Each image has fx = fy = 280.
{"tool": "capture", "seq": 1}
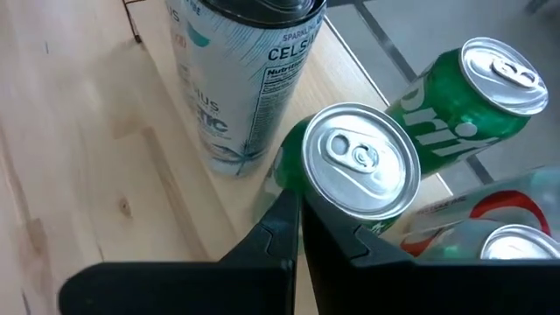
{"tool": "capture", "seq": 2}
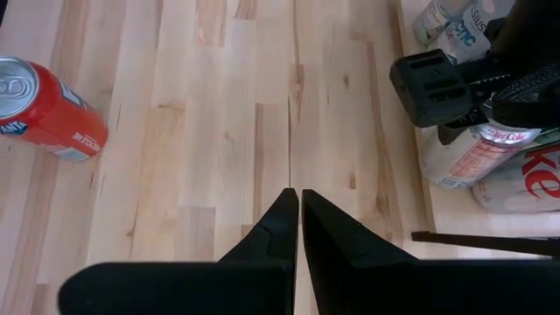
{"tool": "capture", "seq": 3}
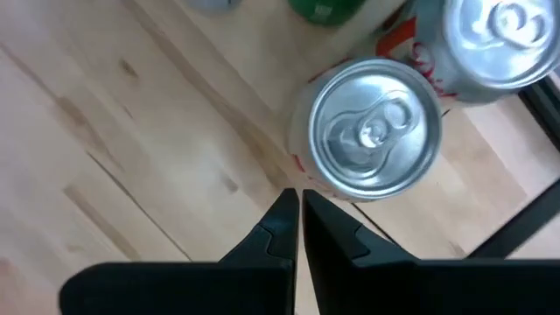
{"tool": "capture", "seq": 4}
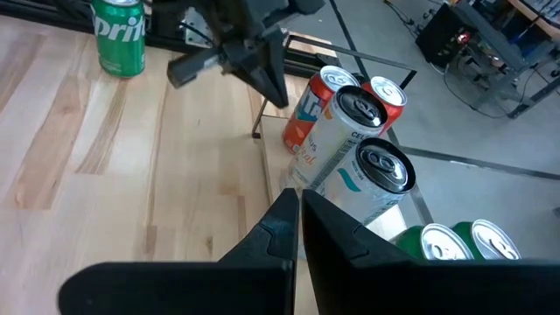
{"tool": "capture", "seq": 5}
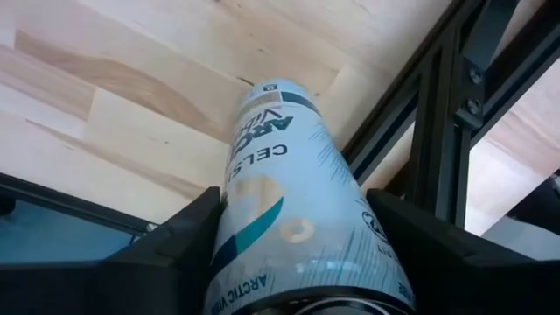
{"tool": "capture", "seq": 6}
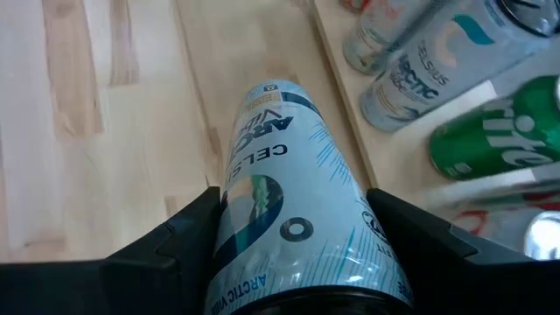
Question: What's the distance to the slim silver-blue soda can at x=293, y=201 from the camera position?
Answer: roughly 79 millimeters

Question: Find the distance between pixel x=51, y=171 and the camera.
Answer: roughly 265 millimeters

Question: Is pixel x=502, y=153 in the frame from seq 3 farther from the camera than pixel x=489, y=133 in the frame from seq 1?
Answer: yes

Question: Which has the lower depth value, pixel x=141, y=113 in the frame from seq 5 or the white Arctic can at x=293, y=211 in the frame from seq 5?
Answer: the white Arctic can at x=293, y=211 in the frame from seq 5

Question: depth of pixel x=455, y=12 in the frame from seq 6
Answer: roughly 171 millimeters

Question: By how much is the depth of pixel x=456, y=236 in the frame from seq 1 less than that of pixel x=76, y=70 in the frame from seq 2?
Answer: 221 millimeters

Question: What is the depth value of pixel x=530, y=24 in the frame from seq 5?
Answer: roughly 186 millimeters

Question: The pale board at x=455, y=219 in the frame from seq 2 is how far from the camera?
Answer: roughly 324 millimeters

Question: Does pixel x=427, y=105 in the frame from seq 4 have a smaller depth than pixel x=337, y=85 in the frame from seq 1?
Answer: no

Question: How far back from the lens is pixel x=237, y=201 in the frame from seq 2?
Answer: roughly 340 millimeters

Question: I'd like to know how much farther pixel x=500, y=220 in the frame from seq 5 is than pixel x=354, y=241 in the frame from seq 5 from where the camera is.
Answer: roughly 234 millimeters

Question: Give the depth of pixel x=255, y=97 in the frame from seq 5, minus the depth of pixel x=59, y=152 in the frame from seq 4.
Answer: -200 millimeters

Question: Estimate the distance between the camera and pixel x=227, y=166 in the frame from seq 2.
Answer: roughly 349 millimeters

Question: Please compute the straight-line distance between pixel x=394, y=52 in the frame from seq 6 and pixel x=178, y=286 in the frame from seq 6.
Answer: roughly 269 millimeters

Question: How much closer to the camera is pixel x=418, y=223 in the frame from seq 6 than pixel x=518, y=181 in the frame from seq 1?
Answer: 84 millimeters

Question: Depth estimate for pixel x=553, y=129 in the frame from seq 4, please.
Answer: roughly 3194 millimeters

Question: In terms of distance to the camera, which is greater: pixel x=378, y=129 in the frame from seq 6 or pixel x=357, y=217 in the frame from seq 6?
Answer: pixel x=378, y=129 in the frame from seq 6

